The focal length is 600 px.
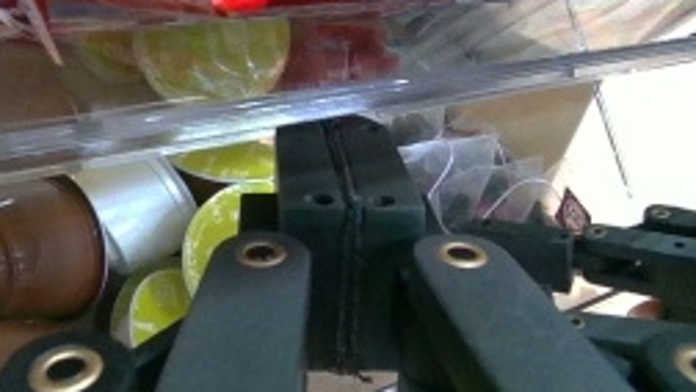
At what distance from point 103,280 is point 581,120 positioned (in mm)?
211

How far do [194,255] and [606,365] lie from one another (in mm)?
134

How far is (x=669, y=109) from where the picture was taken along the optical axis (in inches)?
19.57

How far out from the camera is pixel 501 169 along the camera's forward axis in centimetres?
25.8

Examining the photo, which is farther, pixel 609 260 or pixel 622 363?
pixel 609 260

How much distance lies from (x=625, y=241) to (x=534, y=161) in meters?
0.06

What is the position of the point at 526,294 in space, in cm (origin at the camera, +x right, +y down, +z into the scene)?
(2.0, 1.1, 7.1)

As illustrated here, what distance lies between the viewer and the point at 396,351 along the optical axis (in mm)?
91

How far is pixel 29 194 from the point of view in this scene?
0.17 metres

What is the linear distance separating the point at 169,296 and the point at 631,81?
0.45 meters

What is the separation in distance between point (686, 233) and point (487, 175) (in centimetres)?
7.4

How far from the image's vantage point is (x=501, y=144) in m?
0.27

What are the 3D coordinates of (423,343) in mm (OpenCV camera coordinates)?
(10, 19, 80)

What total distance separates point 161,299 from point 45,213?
0.04 m

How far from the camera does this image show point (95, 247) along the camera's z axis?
179mm

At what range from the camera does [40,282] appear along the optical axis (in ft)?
0.55

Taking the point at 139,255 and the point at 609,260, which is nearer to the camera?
the point at 139,255

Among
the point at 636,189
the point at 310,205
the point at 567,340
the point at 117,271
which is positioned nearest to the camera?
the point at 567,340

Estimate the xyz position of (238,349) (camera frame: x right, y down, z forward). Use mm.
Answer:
(-11, 15, 60)

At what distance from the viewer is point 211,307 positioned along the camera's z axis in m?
0.07

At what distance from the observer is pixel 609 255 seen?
0.695 feet

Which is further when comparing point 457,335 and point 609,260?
point 609,260

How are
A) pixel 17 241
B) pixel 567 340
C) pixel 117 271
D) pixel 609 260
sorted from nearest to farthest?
1. pixel 567 340
2. pixel 17 241
3. pixel 117 271
4. pixel 609 260
